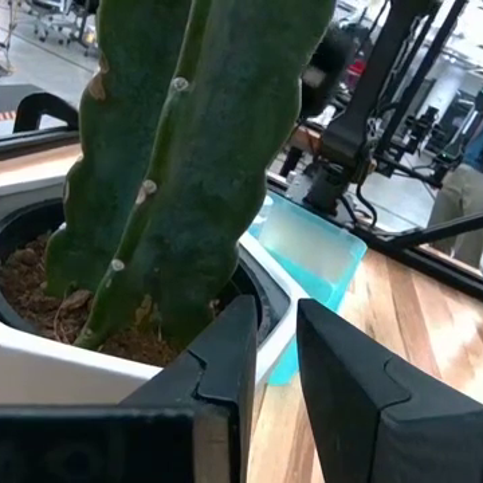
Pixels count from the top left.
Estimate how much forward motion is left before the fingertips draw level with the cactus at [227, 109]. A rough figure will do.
About 4 centimetres.

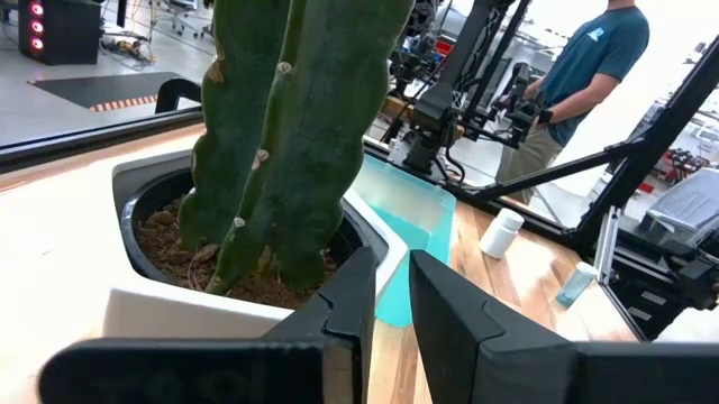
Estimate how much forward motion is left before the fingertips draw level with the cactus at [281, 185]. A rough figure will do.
About 4 centimetres.

